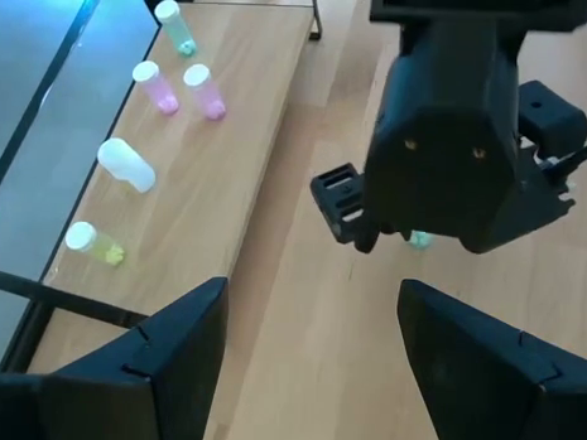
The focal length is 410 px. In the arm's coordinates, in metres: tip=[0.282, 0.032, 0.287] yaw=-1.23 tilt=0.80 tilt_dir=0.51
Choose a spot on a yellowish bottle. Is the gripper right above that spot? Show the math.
Yellowish bottle: at (94, 242)
Where the gripper would land: (346, 385)
Offset right in the image ≈ -0.218 m
Offset up in the image ≈ 0.120 m
Image right, in the arm's axes = (cos(yaw), sin(yaw)) = (cos(-1.23), sin(-1.23)) = (0.334, -0.942)
Image up, in the arm's axes = (-sin(yaw), cos(yaw)) = (0.942, 0.334)
Move = offset right · image right + offset up · image up = -0.218 · (0.334, -0.942) + 0.120 · (0.942, 0.334) = (0.040, 0.245) m
New position = tip + move = (0.282, 0.032) + (0.040, 0.245) = (0.322, 0.277) m
Length of the move = √(0.040² + 0.245²) = 0.248 m
Lined up (within 0.02 m)? 0.248 ≥ 0.02, so no
